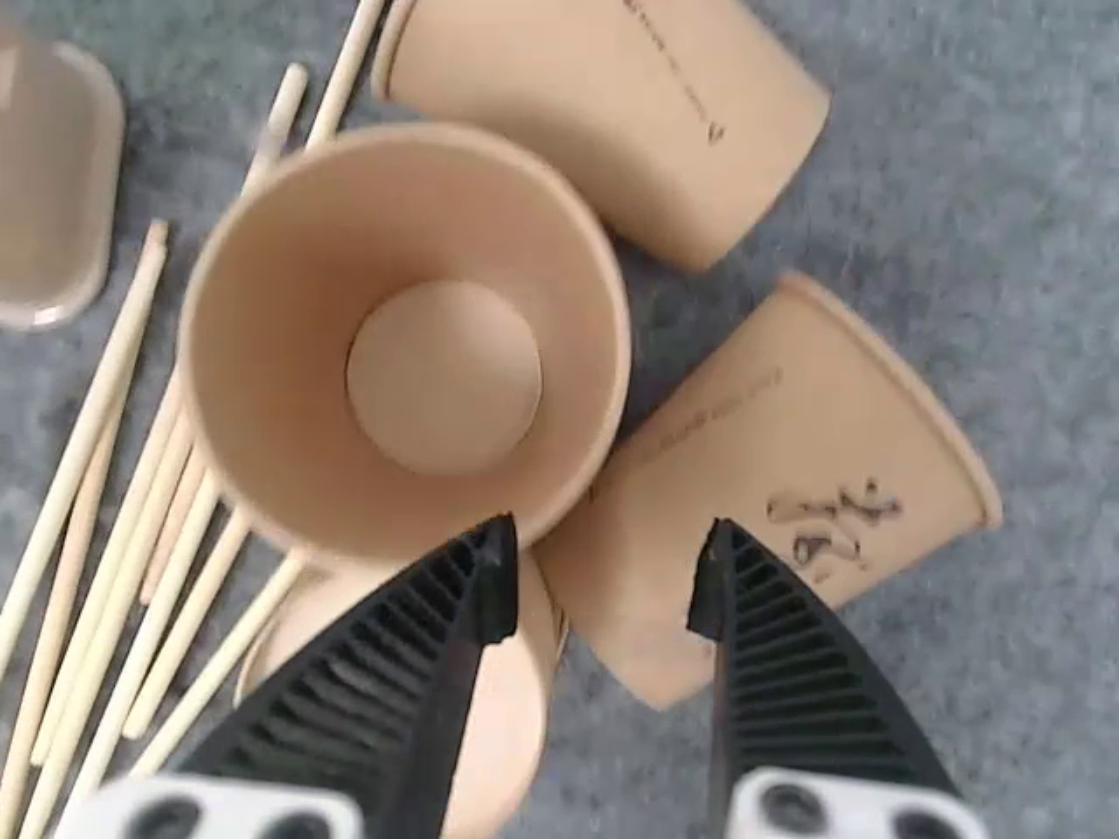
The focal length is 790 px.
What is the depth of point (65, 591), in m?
0.208
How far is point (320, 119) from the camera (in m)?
0.215
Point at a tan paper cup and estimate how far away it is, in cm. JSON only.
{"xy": [806, 436], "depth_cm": 15.9}
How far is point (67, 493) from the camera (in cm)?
20.9
